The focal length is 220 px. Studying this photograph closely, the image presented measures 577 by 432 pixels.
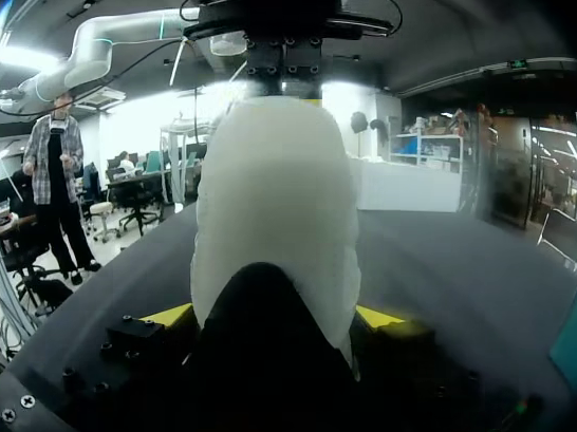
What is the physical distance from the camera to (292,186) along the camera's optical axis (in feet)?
0.21

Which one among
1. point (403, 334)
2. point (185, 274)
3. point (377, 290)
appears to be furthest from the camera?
point (185, 274)

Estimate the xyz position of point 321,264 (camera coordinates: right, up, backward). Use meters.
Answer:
(0.010, -0.015, -0.068)

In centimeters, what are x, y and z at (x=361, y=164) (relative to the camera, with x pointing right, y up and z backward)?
(14.5, 10.3, -41.6)

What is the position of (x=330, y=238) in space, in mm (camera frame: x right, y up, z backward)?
(13, -7, -68)

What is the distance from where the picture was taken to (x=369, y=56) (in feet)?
11.32

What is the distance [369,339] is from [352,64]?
5449 millimetres

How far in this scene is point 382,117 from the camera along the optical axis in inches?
177.22

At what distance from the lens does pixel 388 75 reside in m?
3.83

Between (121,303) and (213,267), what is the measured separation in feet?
0.45

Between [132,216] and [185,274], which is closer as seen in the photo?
[185,274]

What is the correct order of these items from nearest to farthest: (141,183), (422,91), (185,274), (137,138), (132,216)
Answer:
(185,274), (141,183), (132,216), (422,91), (137,138)

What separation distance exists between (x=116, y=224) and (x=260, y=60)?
3681 millimetres

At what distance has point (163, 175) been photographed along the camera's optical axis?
1.95 m

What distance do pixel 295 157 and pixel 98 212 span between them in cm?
310.1

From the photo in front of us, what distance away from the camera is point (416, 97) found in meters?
4.00

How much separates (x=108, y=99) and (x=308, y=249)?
205.85 inches

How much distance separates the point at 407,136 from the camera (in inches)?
155.74

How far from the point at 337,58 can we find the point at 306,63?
206.77 inches

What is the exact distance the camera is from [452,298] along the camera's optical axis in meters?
0.14

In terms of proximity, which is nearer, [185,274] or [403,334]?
[403,334]

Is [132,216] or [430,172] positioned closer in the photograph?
[430,172]

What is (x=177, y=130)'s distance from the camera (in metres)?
1.68
